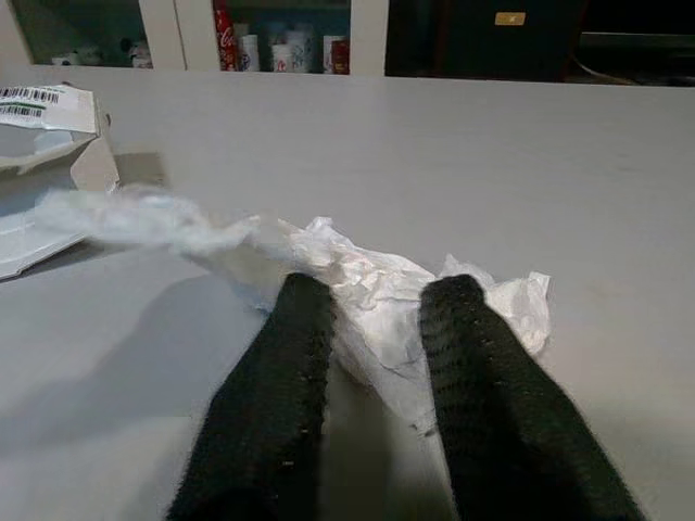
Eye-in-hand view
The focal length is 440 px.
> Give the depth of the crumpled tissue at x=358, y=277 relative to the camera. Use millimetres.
Roughly 119 millimetres.
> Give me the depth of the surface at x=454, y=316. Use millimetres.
Roughly 84 millimetres.
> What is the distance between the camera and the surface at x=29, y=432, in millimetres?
Roughly 97 millimetres.
